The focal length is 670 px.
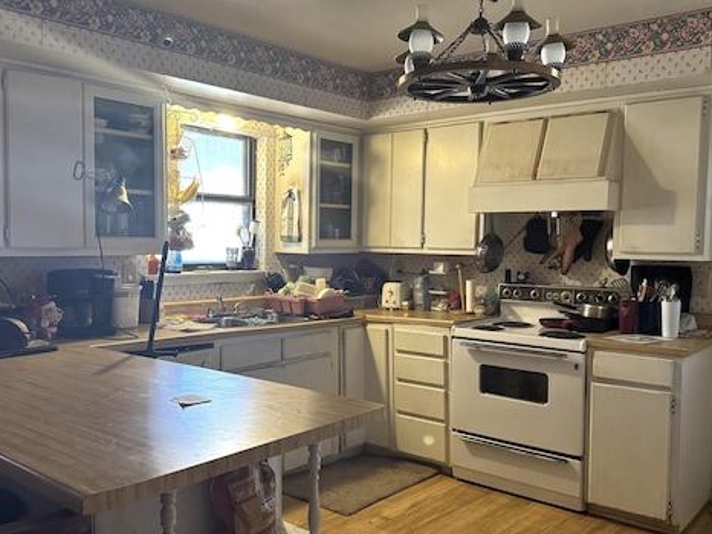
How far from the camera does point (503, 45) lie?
2322mm

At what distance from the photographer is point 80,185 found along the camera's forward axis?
3105 millimetres

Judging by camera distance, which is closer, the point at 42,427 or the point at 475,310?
the point at 42,427

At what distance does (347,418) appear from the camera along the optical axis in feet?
5.58

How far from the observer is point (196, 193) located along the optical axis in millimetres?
3941

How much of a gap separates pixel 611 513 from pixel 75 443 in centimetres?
284

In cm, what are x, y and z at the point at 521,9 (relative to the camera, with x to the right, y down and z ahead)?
(55, -86, 227)

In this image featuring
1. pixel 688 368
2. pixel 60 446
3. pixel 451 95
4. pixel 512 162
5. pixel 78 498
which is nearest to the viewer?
pixel 78 498

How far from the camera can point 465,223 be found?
428cm

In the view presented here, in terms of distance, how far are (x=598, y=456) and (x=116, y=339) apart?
243 cm

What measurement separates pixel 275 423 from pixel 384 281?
3.38 meters

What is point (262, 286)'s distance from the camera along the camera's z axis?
444 cm

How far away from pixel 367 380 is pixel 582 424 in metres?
1.39

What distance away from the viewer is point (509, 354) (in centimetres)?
365

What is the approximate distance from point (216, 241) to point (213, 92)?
3.43 ft

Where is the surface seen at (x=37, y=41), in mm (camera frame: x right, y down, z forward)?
(-1343, -950, 2771)

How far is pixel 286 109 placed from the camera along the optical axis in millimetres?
4062

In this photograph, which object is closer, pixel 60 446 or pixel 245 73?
pixel 60 446

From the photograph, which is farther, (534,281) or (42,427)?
(534,281)

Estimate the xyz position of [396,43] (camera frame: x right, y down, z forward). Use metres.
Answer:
(0.23, -1.27, 3.83)

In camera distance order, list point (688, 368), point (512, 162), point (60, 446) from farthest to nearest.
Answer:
1. point (512, 162)
2. point (688, 368)
3. point (60, 446)

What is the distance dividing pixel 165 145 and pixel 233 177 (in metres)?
0.91

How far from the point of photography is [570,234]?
3.98 metres
